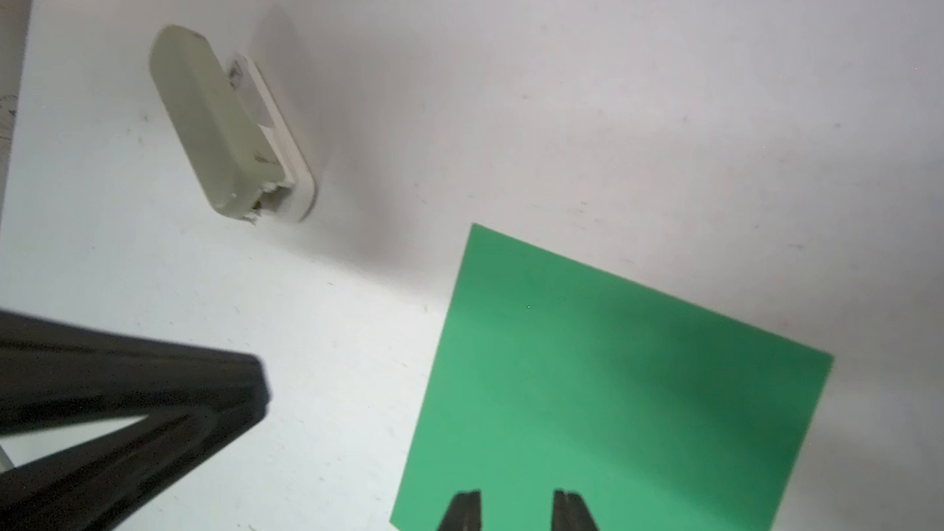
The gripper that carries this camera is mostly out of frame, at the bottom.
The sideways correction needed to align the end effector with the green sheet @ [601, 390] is 2.9 centimeters to the right.
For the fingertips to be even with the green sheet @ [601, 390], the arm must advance 4.6 centimeters.
